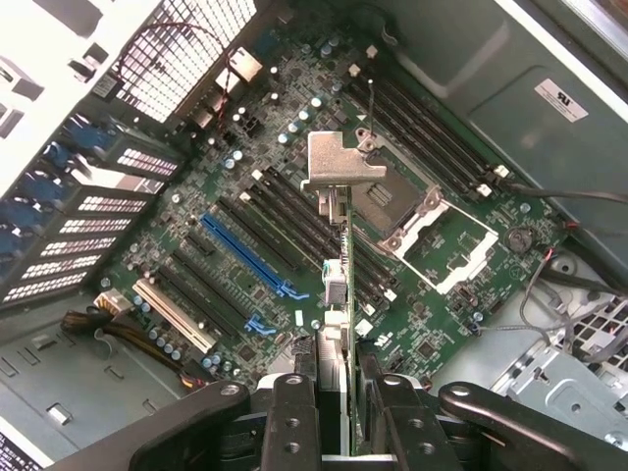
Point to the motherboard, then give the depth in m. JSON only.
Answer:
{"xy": [293, 137], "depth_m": 0.330}

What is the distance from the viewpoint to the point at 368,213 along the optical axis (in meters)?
0.33

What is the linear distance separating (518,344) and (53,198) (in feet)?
1.25

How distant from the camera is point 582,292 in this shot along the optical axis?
34.7 cm

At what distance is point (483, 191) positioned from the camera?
310 millimetres

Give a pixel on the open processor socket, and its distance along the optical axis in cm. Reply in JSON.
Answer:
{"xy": [433, 230], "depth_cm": 33.0}

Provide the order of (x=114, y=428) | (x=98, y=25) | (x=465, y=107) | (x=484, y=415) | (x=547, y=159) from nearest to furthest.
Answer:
(x=484, y=415), (x=98, y=25), (x=114, y=428), (x=547, y=159), (x=465, y=107)

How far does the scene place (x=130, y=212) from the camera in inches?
12.46

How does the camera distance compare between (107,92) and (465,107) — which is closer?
(107,92)

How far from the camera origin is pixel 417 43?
11.28 inches

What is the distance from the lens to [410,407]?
9.5cm

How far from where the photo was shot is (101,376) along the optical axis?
27.9cm

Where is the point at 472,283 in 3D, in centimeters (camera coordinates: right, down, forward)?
(13.8, 3.7, 33.2)

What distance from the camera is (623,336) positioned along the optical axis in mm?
250

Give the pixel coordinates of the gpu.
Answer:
(345, 293)

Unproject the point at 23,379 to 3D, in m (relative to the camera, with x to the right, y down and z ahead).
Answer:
(-0.175, 0.084, 0.231)

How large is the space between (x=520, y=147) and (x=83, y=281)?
0.38 m

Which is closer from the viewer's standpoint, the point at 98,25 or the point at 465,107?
the point at 98,25

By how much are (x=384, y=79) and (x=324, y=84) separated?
0.165ft

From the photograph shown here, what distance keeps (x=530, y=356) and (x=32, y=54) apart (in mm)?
528
